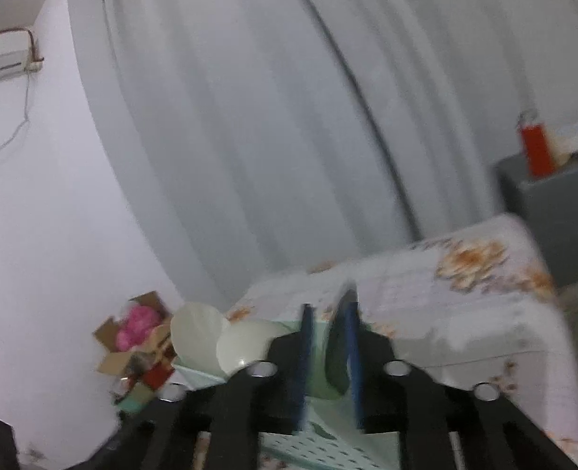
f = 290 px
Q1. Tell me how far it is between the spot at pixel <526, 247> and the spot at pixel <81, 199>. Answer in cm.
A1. ~180 centimeters

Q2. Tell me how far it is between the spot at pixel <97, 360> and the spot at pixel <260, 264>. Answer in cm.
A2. ~118 centimeters

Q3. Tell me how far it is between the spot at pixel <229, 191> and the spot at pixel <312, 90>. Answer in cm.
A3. ~50 centimeters

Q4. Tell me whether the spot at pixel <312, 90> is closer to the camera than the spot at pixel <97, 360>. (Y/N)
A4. Y

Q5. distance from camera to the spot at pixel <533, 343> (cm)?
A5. ~19 centimeters

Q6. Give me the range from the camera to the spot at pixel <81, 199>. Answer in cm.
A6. ~130 centimeters

